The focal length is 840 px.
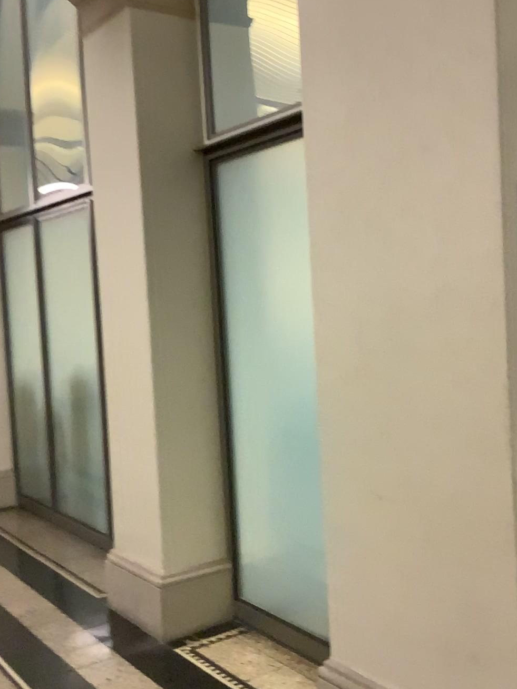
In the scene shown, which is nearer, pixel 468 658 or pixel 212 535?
pixel 468 658

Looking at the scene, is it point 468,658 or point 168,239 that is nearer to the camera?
point 468,658

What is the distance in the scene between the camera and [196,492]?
389cm

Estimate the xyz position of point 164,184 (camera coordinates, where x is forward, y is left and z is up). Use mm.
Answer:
(3858, 427, 731)

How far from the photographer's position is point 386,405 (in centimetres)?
248

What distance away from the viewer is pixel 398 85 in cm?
232

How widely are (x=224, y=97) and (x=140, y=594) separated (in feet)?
7.71

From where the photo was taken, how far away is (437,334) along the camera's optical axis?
7.48ft

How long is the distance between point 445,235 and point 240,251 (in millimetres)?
1889

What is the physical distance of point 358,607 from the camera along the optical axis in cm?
265

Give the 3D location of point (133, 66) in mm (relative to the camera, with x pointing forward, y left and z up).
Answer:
(3849, 570, 1269)

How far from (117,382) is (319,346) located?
1.66m

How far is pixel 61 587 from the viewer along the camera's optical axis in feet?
14.8

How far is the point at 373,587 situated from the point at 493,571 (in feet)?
1.67

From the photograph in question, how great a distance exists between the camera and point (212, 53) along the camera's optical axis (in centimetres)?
388

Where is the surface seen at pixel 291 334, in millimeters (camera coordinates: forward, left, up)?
(3505, -137, 42)

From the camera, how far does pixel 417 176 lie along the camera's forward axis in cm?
229

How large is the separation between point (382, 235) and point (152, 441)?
1.81m

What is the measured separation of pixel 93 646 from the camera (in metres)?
3.72

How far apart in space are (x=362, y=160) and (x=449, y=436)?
849 millimetres

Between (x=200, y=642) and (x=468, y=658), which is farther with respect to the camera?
(x=200, y=642)
